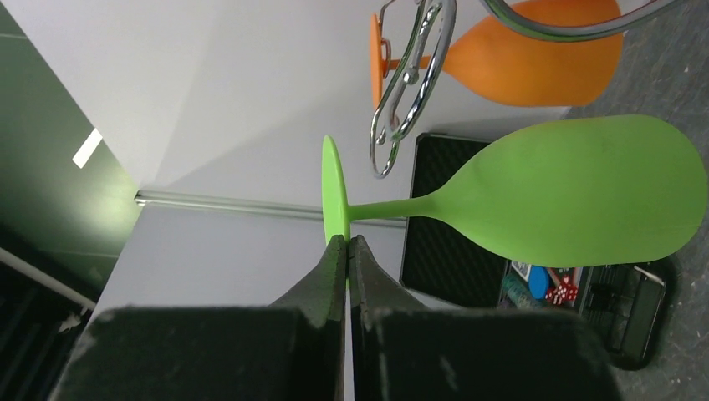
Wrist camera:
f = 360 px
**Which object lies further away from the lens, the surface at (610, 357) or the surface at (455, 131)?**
surface at (455, 131)

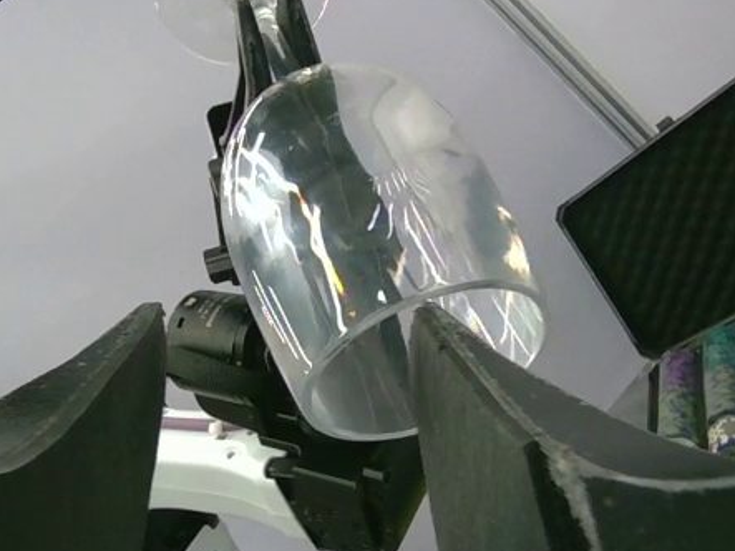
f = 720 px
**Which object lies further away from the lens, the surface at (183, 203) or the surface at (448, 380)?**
surface at (183, 203)

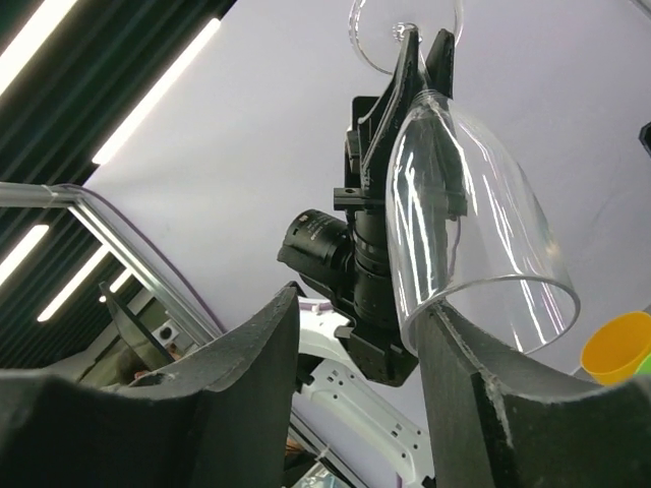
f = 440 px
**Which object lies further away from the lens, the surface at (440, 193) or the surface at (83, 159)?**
surface at (83, 159)

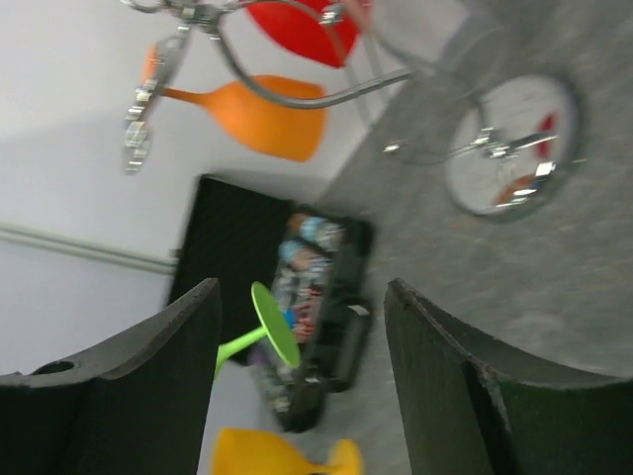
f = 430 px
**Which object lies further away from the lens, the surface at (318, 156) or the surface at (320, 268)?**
surface at (318, 156)

